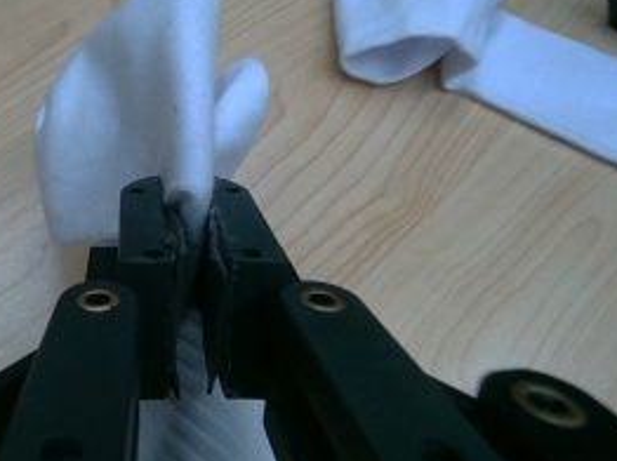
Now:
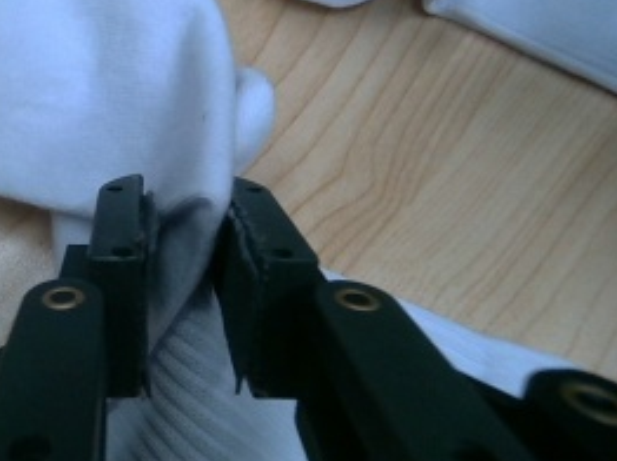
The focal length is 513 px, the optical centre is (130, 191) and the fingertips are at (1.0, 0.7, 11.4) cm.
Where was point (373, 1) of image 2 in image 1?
[406, 80]
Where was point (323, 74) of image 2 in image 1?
[370, 128]
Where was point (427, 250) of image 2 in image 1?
[440, 245]
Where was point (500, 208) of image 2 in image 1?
[493, 221]
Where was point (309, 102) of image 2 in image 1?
[361, 146]
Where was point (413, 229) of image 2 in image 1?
[431, 231]
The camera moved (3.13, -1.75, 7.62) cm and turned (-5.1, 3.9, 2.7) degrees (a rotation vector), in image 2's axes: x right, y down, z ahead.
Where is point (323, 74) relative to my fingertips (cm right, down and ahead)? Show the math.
Match in image 1: (370, 128)
Lens distortion: small
Corrected for the turn = (370, 128) rotated by (5.1, -3.9, -2.7) degrees = (328, 73)
Parallax in x = 328 - 323 = 5 px, too small to triangulate
Depth by eye ≈ 15.5 cm
Right of the camera = (x - centre x) · depth / focal length = (323 - 130) · 15.5 / 513 = 5.8 cm
Down from the camera = (y - centre y) · depth / focal length = (74 - 191) · 15.5 / 513 = -3.5 cm
Offset = (right, down, depth) - fingertips = (5.8, -3.5, 15.5) - (1.0, 0.7, 11.4) = (4.8, -4.2, 4.1) cm
Between the fingers? no
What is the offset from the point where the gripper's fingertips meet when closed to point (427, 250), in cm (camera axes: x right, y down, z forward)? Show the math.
Match in image 1: (440, 245)
Lens distortion: small
Corrected for the turn = (440, 245) rotated by (5.1, -3.9, -2.7) degrees = (394, 185)
Parallax in y = 185 - 250 = -65 px
Pixels from centre = 185 - 191 = -6 px
Depth = (focal length · move down - pixels from centre · move ahead) / parallax = (513 · (-1.75) - (-6) · 7.62) / (-65) = (-897.75 - (-45.72)) / (-65) = -852.03 / (-65) = 13.1 cm
Right of the camera = (x - centre x) · depth / focal length = (427 - 130) · 13.1 / 513 = 7.6 cm
Down from the camera = (y - centre y) · depth / focal length = (250 - 191) · 13.1 / 513 = 1.5 cm
Offset = (right, down, depth) - fingertips = (7.6, 1.5, 13.1) - (1.0, 0.7, 11.4) = (6.6, 0.8, 1.7) cm
Between the fingers? no
